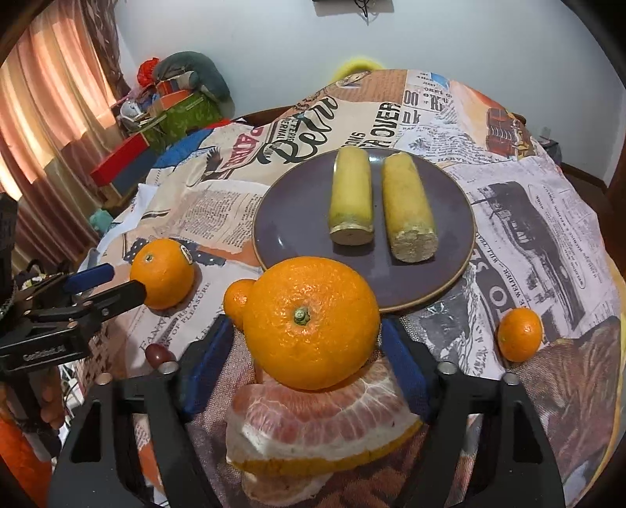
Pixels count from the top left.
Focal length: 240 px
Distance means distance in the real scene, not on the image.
The spot at pixel (172,116) and the spot at pixel (277,277): distance? Tell me briefly.
Roughly 150.2 cm.
The spot at pixel (412,331) and the spot at pixel (421,141): distance? Tell me briefly.
Roughly 29.4 cm.
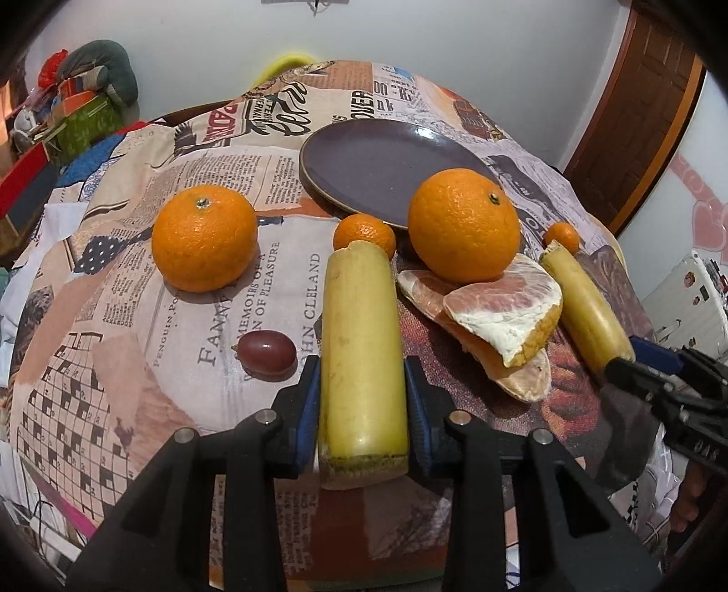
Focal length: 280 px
The spot at pixel (257,155) and the spot at pixel (580,451): distance? Tell me briefly.
Roughly 32.8 cm.
The spot at pixel (316,400) and the spot at pixel (482,315): distance? Tell me briefly.
Roughly 7.6 cm.
